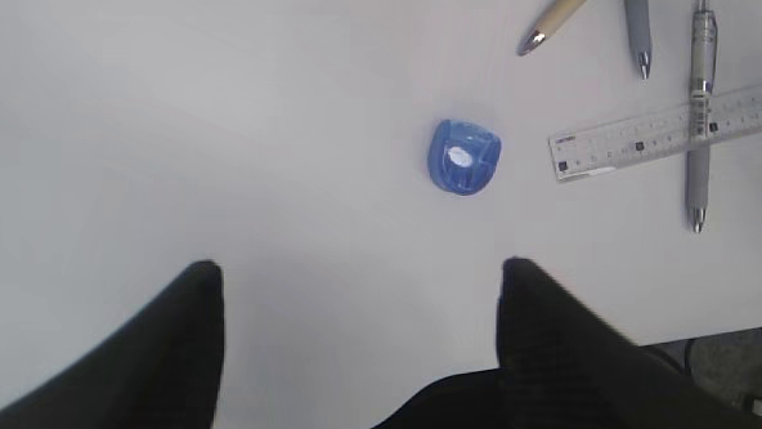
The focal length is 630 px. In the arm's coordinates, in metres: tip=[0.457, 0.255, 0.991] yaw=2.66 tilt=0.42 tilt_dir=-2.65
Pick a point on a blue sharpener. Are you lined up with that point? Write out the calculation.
Blue sharpener: at (465, 159)
Where the gripper would land: (252, 186)
Gap right in the picture ≈ 0.115 m
Gap up in the picture ≈ 0.015 m
Picture right, in the arm's axes = (cos(yaw), sin(yaw)) = (cos(2.66), sin(2.66)) = (-0.886, 0.463)
Picture up, in the arm's axes = (-sin(yaw), cos(yaw)) = (-0.463, -0.886)
Move = gap right × picture right + gap up × picture up = 0.115 × (-0.886, 0.463) + 0.015 × (-0.463, -0.886) = (-0.109, 0.040) m
New position = tip + move = (0.457, 0.255) + (-0.109, 0.040) = (0.348, 0.295) m
Distance to move = √((-0.109)² + 0.040²) = 0.116 m
Lined up (within 0.02 m)? 0.116 ≥ 0.02, so no
